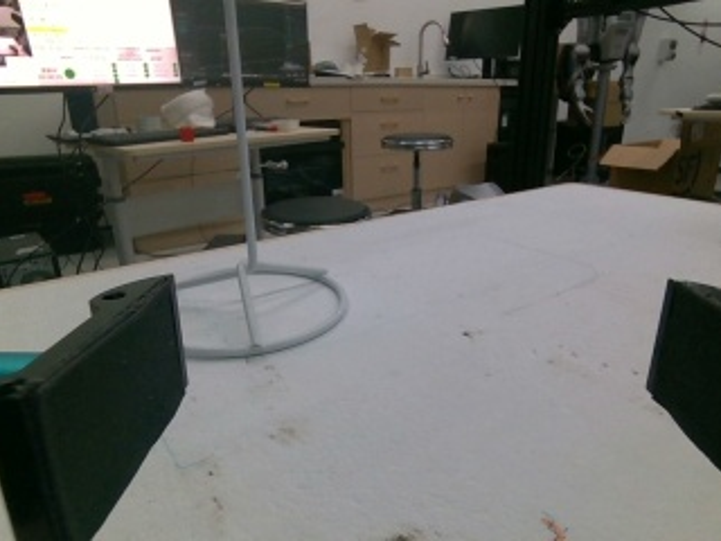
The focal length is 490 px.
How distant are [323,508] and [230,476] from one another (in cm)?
3.8

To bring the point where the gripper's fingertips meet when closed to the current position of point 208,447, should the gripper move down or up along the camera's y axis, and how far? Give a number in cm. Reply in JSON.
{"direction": "down", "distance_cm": 6.5}

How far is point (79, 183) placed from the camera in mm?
2406

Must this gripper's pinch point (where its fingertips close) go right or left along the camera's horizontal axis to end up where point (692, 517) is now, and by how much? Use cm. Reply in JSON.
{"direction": "right", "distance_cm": 9.9}

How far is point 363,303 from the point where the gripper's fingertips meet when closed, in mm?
216

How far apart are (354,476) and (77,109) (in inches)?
69.98

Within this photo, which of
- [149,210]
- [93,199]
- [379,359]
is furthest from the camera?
[93,199]

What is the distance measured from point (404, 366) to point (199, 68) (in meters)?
1.816

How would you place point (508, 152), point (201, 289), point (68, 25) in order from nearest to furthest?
1. point (201, 289)
2. point (68, 25)
3. point (508, 152)

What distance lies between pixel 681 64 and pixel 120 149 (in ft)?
16.532

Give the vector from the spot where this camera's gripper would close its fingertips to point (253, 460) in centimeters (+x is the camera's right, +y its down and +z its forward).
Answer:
(-5.3, 6.7, 7.6)

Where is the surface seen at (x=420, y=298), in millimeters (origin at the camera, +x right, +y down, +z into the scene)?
(41, 19, 335)

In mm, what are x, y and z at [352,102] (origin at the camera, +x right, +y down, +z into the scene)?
(-45, -1011, 2931)

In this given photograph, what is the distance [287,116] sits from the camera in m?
2.726

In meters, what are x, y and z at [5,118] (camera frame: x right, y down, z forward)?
(-1.842, -0.791, 2.528)

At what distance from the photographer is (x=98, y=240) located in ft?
8.289

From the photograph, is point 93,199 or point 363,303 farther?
point 93,199

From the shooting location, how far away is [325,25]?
309.9 centimetres

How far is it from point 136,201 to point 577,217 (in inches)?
63.21

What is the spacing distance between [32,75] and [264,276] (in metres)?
1.452

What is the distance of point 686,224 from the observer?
0.515 meters

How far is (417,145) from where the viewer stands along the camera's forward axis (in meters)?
2.058

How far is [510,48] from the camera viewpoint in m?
3.429

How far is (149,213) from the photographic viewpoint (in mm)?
1793

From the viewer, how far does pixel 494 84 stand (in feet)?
11.485

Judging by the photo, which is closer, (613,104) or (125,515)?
(125,515)

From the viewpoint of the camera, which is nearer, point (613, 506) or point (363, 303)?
point (613, 506)
